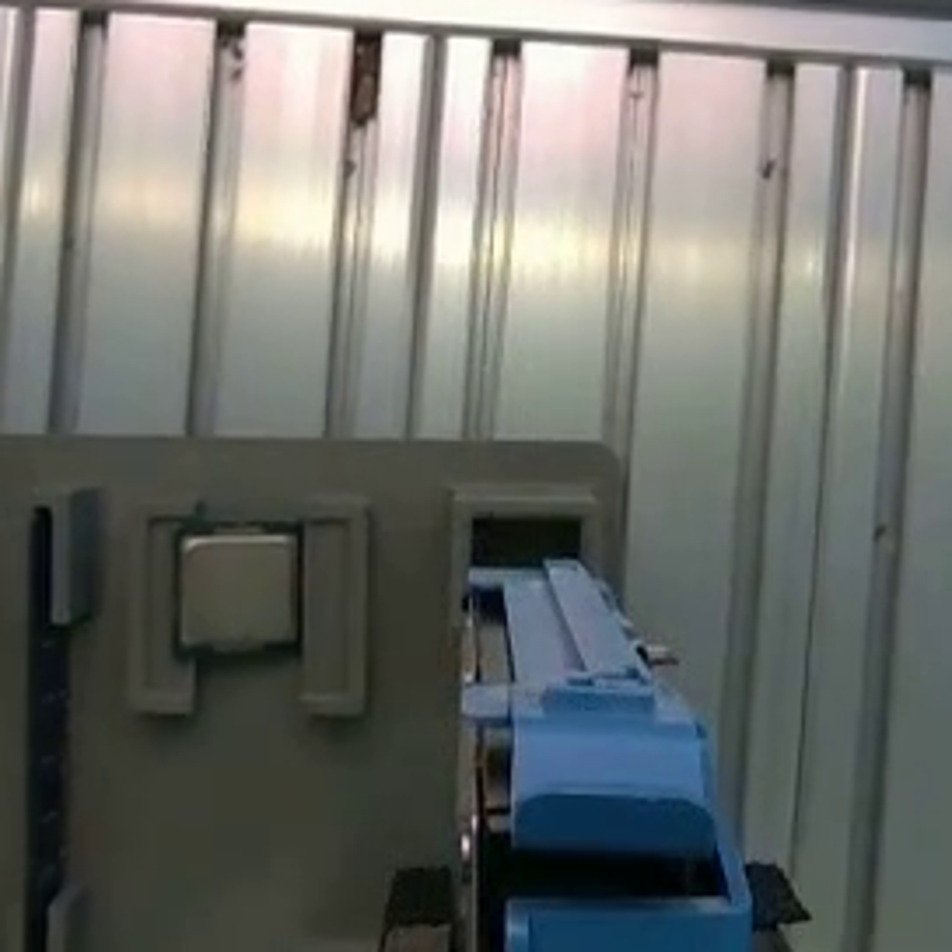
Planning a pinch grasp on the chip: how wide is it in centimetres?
3.2 centimetres.
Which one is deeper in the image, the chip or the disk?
The chip.
